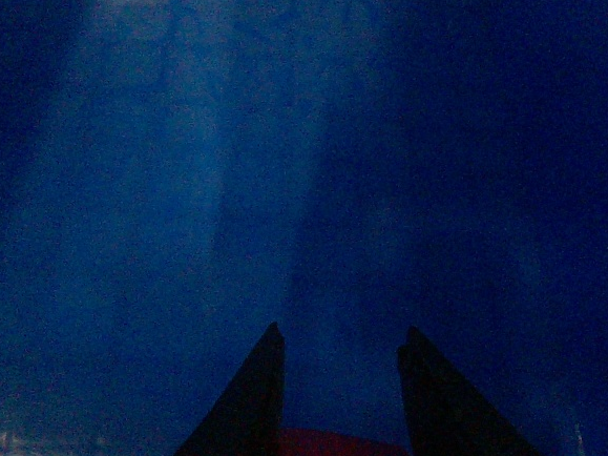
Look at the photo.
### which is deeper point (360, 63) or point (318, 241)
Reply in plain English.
Given point (360, 63) and point (318, 241), the farther one from the lens is point (360, 63).

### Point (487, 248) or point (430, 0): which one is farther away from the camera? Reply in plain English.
From the camera's viewpoint, the farther of point (487, 248) and point (430, 0) is point (430, 0).

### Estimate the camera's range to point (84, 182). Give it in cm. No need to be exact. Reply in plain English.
The estimated depth of point (84, 182) from the camera is 18 cm.

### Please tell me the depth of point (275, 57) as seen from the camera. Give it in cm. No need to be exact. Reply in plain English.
Measured from the camera, point (275, 57) is 21 cm away.

